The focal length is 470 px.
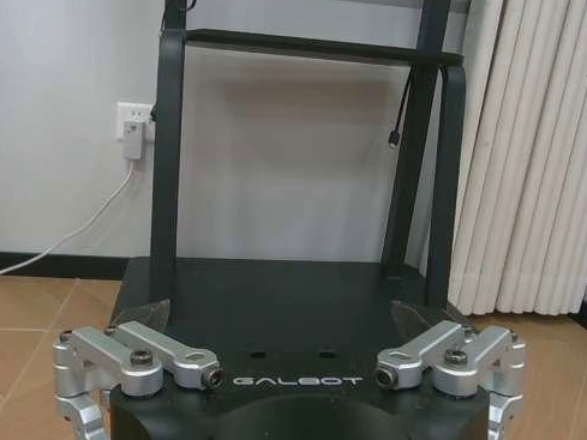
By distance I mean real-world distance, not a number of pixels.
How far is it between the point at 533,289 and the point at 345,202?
0.482 m

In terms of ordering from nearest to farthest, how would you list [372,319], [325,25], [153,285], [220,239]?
1. [153,285]
2. [372,319]
3. [325,25]
4. [220,239]

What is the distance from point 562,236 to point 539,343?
0.247 meters

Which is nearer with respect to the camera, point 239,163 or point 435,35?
point 435,35

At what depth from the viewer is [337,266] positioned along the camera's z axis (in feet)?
3.798

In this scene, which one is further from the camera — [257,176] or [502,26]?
[257,176]

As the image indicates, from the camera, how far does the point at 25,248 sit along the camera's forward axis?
1.072 metres

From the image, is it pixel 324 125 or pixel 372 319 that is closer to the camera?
pixel 372 319

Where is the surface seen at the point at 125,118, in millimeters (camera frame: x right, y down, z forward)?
(-373, -227, 1009)

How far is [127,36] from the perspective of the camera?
0.964m

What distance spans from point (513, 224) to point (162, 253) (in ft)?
2.566

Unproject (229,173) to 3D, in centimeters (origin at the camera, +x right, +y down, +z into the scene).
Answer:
(-15.2, -11.1, 109.9)

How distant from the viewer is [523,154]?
3.419 feet

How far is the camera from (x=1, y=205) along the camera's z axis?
1033 mm

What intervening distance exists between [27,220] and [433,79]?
3.146 ft

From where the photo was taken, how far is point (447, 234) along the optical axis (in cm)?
91.0

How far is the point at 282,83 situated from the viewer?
1.052m

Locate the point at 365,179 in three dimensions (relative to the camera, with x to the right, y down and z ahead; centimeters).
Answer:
(17.2, -10.0, 115.7)

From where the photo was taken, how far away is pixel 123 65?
3.219ft

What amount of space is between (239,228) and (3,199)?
1.810 ft

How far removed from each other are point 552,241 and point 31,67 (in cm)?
122.0

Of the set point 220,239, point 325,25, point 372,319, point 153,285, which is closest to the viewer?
point 153,285

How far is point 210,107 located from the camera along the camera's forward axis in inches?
41.07
